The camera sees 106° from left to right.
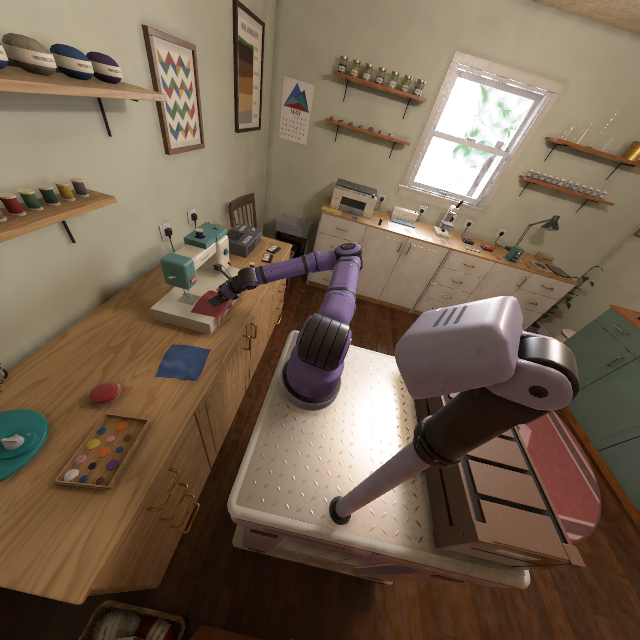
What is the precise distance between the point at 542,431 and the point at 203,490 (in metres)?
2.598

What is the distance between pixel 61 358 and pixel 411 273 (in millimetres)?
2584

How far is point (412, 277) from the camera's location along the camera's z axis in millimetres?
2535

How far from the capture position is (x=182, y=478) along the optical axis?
35.00 inches

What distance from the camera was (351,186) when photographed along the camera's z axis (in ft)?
7.664

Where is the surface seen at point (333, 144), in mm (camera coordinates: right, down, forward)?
(134, -1743, 2369)

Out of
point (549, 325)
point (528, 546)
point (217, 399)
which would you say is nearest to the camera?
point (528, 546)

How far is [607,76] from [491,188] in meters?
0.924

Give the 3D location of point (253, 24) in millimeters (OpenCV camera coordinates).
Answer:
(-449, -1995, 1610)

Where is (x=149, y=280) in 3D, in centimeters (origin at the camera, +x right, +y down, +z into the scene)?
(-87.1, -20.2, 121.8)

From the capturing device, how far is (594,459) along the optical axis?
191.7 cm

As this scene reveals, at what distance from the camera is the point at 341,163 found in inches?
96.90

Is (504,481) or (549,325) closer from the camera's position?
(504,481)

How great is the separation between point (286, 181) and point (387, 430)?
2.755m

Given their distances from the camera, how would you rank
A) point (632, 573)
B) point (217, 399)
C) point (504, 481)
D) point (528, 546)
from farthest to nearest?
point (632, 573) → point (217, 399) → point (504, 481) → point (528, 546)

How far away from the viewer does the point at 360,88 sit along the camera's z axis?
2.083 meters

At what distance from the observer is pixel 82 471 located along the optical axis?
0.635m

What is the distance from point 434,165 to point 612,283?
2437.8cm

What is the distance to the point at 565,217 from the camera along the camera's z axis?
246.1 centimetres

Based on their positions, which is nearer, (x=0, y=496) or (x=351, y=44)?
(x=0, y=496)

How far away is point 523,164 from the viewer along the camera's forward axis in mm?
2242

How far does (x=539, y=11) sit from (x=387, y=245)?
1.827m

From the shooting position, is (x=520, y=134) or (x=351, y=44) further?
(x=520, y=134)
